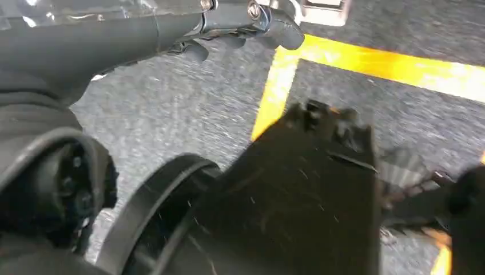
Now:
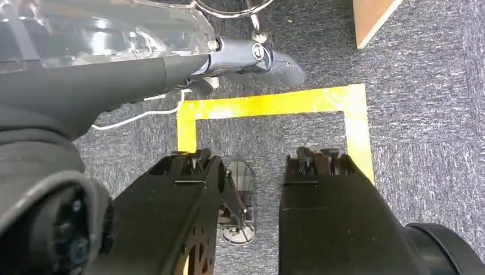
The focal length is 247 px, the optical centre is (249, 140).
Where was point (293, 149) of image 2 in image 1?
[407, 133]
